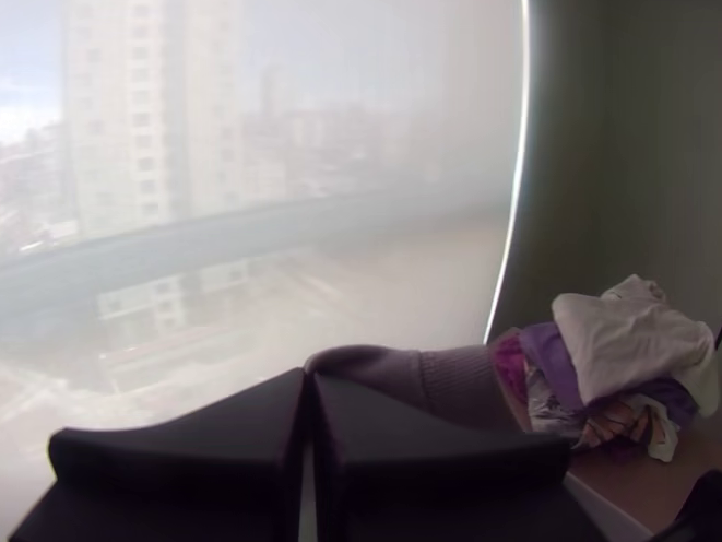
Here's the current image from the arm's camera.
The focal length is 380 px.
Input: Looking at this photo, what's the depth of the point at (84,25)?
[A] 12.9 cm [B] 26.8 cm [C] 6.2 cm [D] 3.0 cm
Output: [B] 26.8 cm
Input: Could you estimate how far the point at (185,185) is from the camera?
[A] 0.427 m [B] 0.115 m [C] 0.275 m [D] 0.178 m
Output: [A] 0.427 m
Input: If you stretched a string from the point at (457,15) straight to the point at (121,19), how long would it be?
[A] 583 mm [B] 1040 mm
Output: [A] 583 mm
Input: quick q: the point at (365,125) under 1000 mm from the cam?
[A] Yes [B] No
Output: [A] Yes
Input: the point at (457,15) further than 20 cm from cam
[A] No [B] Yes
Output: [B] Yes
